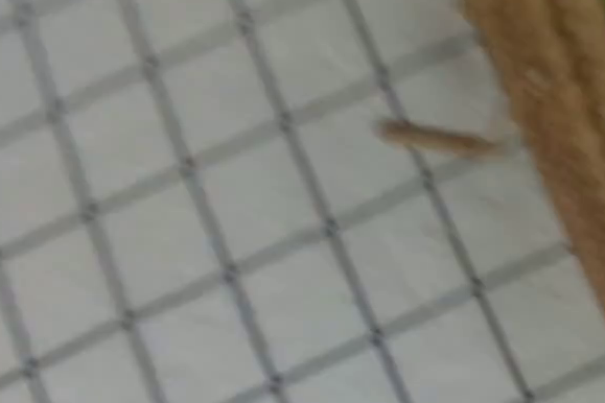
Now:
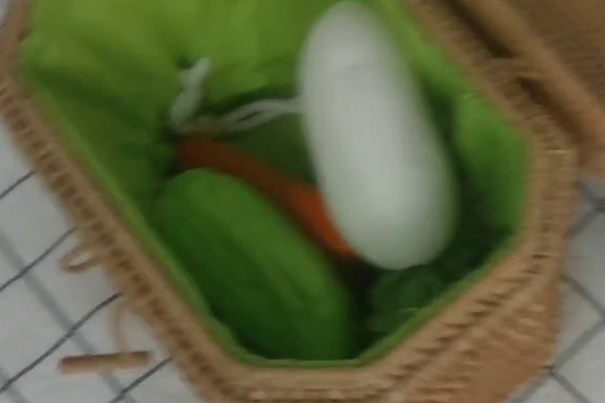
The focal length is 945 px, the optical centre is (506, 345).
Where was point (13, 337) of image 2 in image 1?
[302, 60]
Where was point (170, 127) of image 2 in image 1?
out of view
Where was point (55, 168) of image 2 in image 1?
out of view
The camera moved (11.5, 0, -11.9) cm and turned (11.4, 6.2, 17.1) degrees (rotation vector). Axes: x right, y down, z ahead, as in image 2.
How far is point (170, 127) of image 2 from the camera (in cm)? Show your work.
Same point in image 1: out of view, so can't triangulate
Depth: about 48.6 cm
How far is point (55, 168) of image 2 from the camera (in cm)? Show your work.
Same point in image 1: out of view, so can't triangulate
Depth: about 38.2 cm
